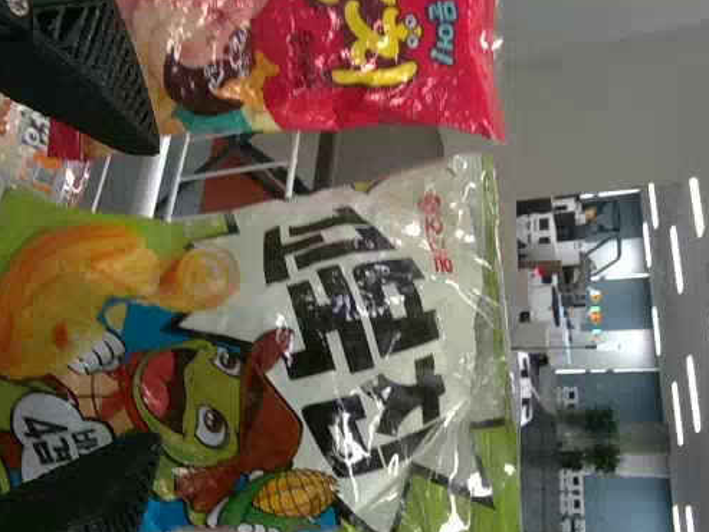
- Please determine whether pixel (341, 440) is closer to the camera than pixel (453, 39).
- yep
- depth check: pixel (209, 455) vs pixel (458, 222), which is farther
- Of the two, pixel (209, 455) and pixel (458, 222), the farther is pixel (458, 222).
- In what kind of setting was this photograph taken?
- An indoor workspace or laboratory
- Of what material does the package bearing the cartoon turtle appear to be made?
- Shiny, flexible plastic film
- Kindly provide the distance between pixel (180, 46) and the Gkobukchip @ (364, 309). Answer in cm. Roughly is fine.
- The 3D distance between pixel (180, 46) and the Gkobukchip @ (364, 309) comes to 15 cm.
- distance camera the Gkobukchip @ (364, 309)
Answer in cm. Roughly is fine.
- From the look of it, the Gkobukchip @ (364, 309) is 20 cm from the camera.
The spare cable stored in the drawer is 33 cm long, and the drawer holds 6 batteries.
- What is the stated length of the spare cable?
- The spare cable is 33 cm long.
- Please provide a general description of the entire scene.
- The view is turned on its side and shows two large snack bags with Korean lettering, one green and white with a cartoon turtle and corn, and the other red with yellow lettering. Dark gripper fingers are visible at the left edge, and part of another package and a white rack appear behind the bags. In the background is a room with bright ceiling lights, equipment and a plant.
